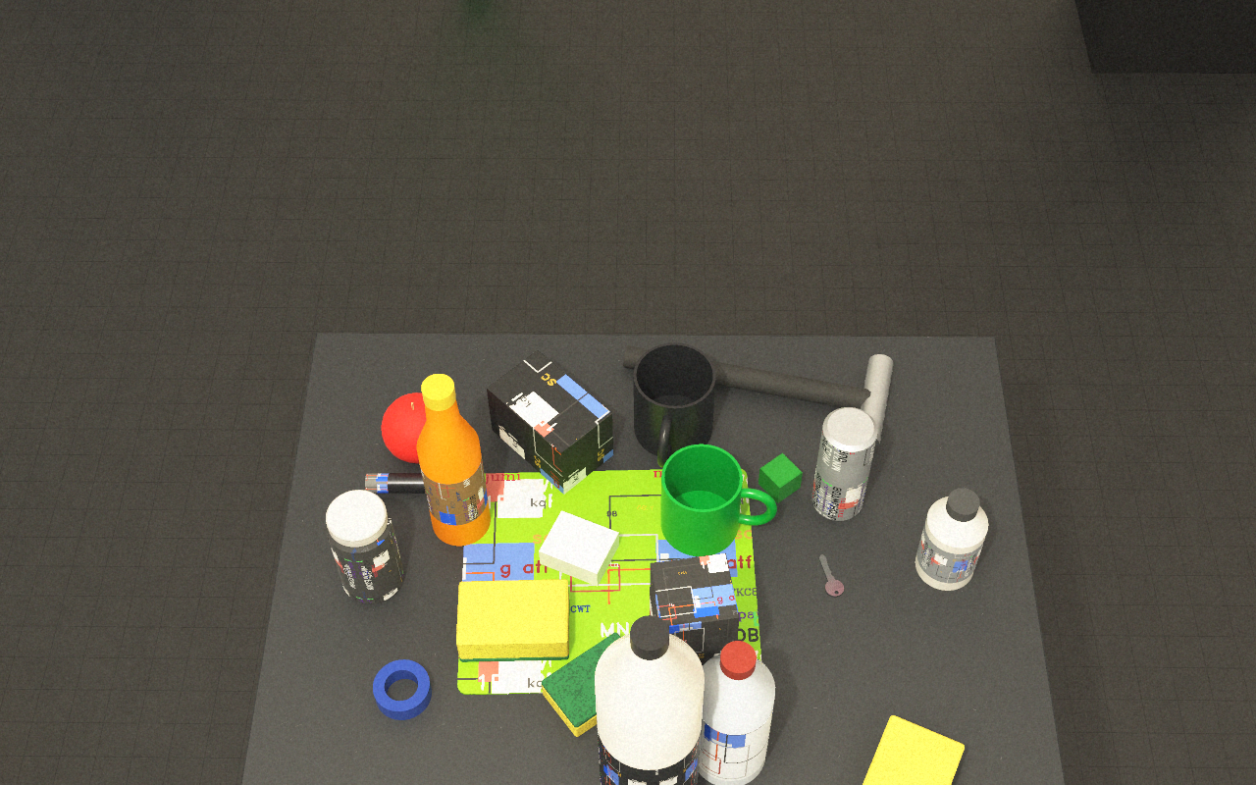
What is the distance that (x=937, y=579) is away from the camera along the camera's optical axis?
5.111ft

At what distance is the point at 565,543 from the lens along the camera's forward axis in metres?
1.573

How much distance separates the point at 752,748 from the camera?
1.389 m

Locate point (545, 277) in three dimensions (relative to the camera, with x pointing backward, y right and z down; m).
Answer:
(-2.909, -0.153, -0.213)

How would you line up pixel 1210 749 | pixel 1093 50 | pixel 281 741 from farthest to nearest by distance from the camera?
pixel 1093 50, pixel 1210 749, pixel 281 741

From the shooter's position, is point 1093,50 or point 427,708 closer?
point 427,708

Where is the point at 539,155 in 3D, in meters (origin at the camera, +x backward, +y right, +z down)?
(-3.095, -0.174, -0.465)

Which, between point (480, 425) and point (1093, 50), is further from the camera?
point (1093, 50)

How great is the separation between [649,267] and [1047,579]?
91.6cm

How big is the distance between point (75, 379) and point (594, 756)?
165.2cm

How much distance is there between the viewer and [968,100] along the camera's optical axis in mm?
3177

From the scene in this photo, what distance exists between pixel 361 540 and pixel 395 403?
0.682 ft

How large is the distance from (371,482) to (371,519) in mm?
153

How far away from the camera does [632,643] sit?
119.6cm

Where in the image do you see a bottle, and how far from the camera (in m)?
(735,715), 1.338 m

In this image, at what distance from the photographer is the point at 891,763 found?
142.1 centimetres

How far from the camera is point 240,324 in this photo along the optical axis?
2848 mm

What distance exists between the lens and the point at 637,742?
1.256 meters
